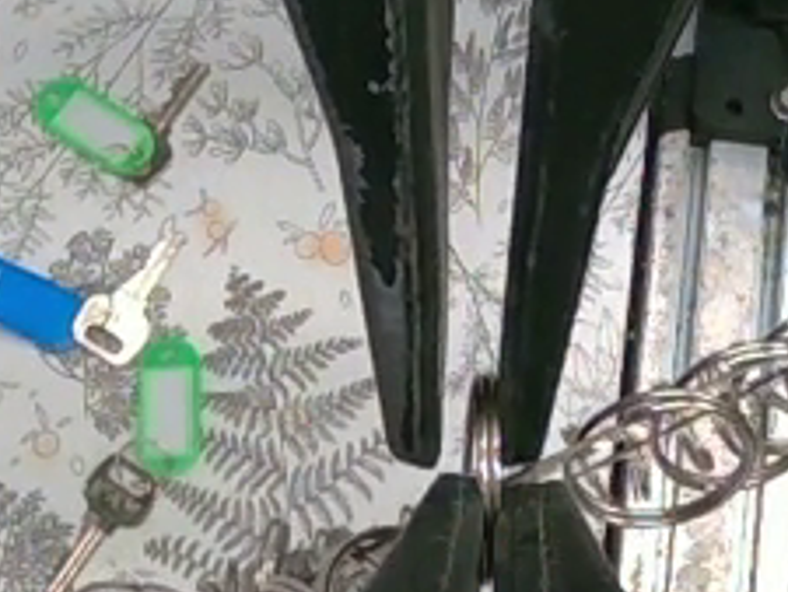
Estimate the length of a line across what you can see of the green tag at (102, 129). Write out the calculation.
Real span ≈ 4.9 cm
Opposite edges: (41, 92), (151, 160)
Apparent span = √((151 − 41)² + (160 − 92)²) = 129 px
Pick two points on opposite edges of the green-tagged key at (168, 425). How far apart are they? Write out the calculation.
Real span ≈ 4.8 cm
Opposite edges: (168, 338), (168, 474)
Apparent span = 474 − 338 = 136 px
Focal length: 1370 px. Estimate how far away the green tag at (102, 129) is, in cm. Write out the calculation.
Distance = focal length × real span / apparent span = 1370 × 4.9 / 129 = 52.0 cm
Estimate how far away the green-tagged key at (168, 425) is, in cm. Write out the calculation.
Distance = focal length × real span / apparent span = 1370 × 4.8 / 136 = 48.4 cm
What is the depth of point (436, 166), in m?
0.128
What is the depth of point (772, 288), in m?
0.497
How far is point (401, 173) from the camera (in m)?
0.126
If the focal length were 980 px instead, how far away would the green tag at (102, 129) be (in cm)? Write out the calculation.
Distance = focal length × real span / apparent span = 980 × 4.9 / 129 = 37.2 cm
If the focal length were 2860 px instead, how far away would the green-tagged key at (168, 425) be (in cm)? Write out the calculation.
Distance = focal length × real span / apparent span = 2860 × 4.8 / 136 = 100.9 cm
